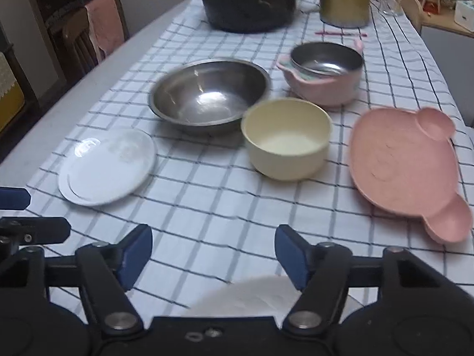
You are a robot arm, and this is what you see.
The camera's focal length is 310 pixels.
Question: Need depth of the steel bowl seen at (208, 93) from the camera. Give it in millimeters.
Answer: 522 mm

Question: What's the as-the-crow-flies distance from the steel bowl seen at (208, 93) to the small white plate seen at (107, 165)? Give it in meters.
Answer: 0.207 m

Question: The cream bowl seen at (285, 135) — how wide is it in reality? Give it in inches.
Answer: 4.1 in

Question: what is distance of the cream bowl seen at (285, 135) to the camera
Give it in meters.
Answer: 0.414 m

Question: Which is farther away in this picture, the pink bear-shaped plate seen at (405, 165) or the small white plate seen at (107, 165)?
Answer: The small white plate

